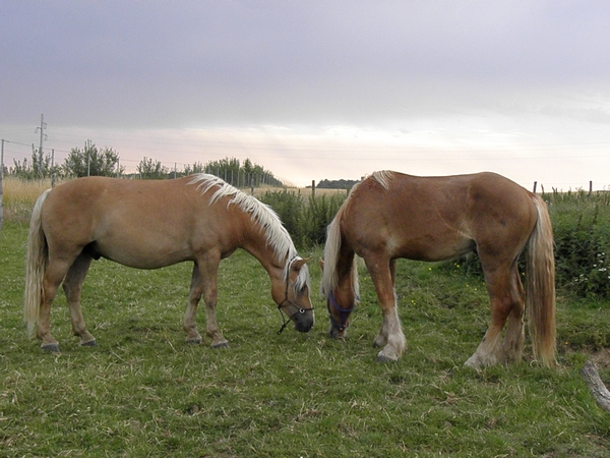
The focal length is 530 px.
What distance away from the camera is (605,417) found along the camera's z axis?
396 cm

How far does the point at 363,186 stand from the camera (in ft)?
20.0

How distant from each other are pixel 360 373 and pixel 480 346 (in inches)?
52.8

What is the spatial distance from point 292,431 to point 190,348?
8.13 ft

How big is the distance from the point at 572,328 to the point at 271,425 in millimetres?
4582

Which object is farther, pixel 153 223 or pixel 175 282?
pixel 175 282

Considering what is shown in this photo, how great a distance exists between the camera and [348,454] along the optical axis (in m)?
3.44

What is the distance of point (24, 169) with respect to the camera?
78.9 feet

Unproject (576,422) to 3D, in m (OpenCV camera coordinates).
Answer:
(2.04, 1.45, 3.95)

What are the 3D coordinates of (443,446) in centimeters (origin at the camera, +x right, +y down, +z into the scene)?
(95, 148, 361)

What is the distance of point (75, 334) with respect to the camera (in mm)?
6129

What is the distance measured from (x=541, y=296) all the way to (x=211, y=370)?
3.36 metres

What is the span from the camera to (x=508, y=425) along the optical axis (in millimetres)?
3912

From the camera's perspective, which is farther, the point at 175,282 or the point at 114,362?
the point at 175,282

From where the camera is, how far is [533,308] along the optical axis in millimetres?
5387

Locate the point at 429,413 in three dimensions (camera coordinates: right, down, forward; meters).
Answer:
(0.96, 1.43, 4.08)

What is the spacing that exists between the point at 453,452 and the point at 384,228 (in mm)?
2738

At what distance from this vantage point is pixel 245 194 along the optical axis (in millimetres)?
6461

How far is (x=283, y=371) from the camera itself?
16.4 feet

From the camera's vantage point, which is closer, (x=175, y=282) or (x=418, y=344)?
(x=418, y=344)

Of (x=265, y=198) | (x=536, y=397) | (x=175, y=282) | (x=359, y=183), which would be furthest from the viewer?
(x=265, y=198)

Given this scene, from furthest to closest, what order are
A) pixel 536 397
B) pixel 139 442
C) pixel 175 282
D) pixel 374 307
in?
pixel 175 282 → pixel 374 307 → pixel 536 397 → pixel 139 442

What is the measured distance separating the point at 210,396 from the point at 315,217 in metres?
10.00
